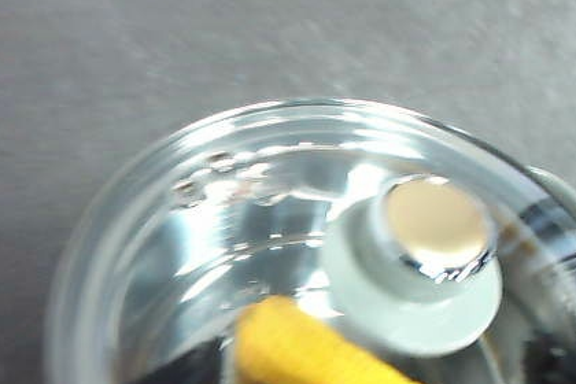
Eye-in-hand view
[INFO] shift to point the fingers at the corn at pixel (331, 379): 0.021 m left, 0.093 m down.
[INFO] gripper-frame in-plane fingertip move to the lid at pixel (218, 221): 0.076 m left, 0.031 m down.
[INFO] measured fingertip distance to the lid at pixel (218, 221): 0.188 m.
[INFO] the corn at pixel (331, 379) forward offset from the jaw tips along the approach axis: 0.128 m.
